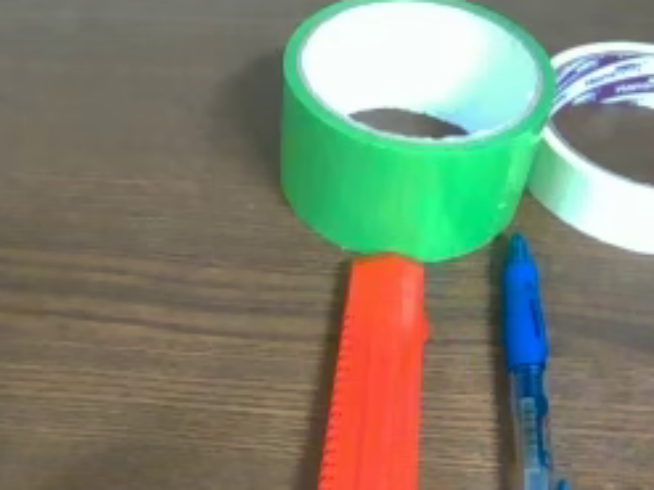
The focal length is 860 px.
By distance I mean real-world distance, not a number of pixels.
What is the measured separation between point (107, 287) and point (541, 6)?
0.829ft

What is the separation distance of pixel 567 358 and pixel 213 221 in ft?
0.412

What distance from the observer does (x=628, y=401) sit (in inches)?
10.66

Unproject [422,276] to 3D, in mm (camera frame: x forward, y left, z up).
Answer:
(288, -30, -10)

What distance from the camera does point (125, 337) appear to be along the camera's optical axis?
0.270 metres

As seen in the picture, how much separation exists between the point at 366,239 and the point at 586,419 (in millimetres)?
87

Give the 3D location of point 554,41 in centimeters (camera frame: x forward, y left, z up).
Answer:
(39.8, -10.0, 9.1)

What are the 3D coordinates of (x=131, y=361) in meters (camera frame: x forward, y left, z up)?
(0.264, 0.061, -0.036)

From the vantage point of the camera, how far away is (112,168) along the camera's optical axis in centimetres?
32.2

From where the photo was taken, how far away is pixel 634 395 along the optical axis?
10.72 inches

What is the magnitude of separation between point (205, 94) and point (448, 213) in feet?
0.411

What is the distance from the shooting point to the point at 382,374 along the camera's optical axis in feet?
0.843

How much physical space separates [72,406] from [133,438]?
0.87 inches

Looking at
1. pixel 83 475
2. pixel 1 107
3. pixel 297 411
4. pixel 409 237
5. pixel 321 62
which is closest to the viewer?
pixel 83 475

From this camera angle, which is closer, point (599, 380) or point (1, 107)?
point (599, 380)

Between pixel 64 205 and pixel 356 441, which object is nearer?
pixel 356 441

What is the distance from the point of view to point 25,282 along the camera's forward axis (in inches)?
11.06

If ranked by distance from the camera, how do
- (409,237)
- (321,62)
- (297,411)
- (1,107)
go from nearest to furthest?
(297,411)
(409,237)
(321,62)
(1,107)

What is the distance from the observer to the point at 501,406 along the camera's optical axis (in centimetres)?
26.5

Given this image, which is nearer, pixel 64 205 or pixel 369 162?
pixel 369 162

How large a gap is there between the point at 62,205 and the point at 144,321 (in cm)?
6.4

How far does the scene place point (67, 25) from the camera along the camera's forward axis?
38.5 centimetres

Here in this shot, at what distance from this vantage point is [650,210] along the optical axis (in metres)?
0.301
